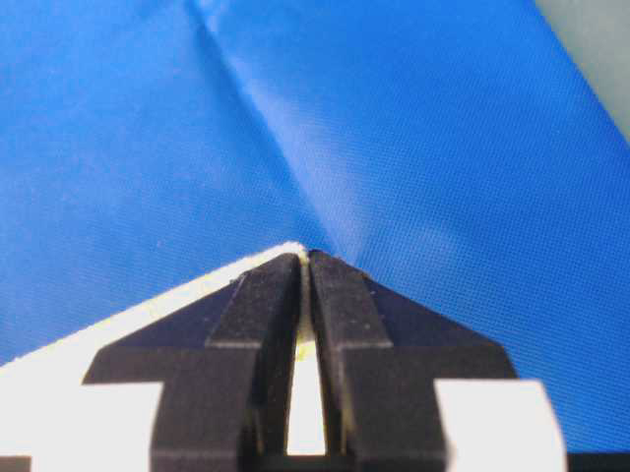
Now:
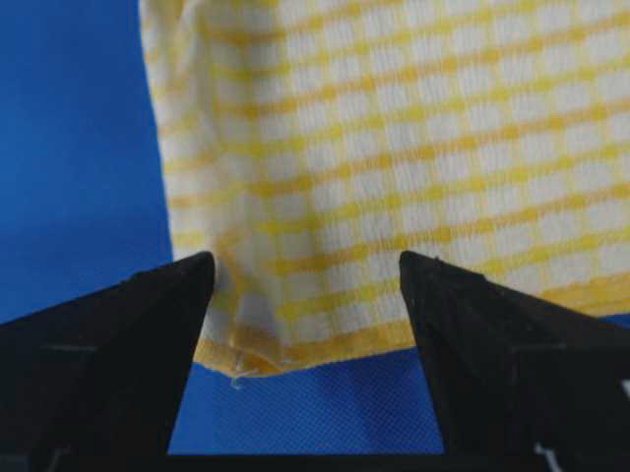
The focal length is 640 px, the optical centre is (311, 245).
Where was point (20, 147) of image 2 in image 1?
out of view
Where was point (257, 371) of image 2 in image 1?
out of view
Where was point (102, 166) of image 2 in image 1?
out of view
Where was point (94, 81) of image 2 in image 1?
out of view
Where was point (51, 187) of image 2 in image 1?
out of view
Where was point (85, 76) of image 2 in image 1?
out of view
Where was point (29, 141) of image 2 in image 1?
out of view
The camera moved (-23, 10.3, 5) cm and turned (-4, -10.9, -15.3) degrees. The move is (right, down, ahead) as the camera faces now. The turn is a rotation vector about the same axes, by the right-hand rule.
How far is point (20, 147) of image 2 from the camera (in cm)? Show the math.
In image 1: out of view, so can't triangulate
Estimated depth ≈ 24.3 cm
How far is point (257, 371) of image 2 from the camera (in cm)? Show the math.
In image 1: out of view, so can't triangulate
Estimated depth ≈ 19.3 cm
